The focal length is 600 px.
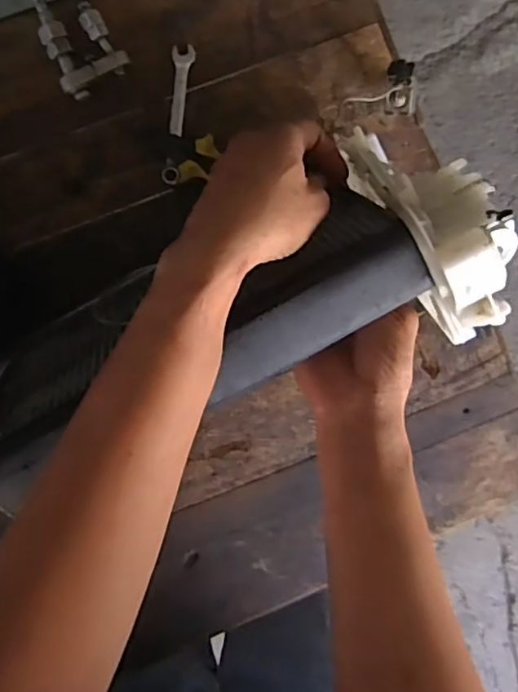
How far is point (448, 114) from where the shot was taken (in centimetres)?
129.3

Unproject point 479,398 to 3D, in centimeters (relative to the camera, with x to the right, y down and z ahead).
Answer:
(21.6, 4.6, 61.8)

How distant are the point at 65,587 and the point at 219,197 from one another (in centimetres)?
21.8

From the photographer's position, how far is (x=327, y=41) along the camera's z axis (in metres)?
0.543

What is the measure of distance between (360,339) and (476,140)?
1092 millimetres

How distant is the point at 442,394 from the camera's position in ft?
2.019

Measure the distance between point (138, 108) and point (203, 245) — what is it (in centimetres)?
26.3

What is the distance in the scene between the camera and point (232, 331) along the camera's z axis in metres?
0.366

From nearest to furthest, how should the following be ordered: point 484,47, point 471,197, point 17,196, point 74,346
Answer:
point 471,197 < point 74,346 < point 17,196 < point 484,47

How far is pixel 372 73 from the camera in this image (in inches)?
21.48

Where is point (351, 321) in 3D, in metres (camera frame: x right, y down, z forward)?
(0.057, -0.018, 0.373)

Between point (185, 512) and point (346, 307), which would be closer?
point (346, 307)

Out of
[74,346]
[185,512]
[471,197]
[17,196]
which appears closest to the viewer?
[471,197]

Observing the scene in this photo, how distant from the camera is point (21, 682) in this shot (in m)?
0.288

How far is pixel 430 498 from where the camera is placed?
0.635 m

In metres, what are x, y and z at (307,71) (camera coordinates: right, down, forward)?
(0.047, -0.264, 0.544)

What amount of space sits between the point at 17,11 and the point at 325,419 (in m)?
0.453

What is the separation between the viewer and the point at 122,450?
316 millimetres

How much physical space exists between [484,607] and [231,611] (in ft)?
3.254

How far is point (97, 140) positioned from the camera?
531mm

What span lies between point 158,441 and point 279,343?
0.094m

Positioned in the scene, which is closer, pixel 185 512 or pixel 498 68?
pixel 185 512

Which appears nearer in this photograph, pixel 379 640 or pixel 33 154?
pixel 379 640
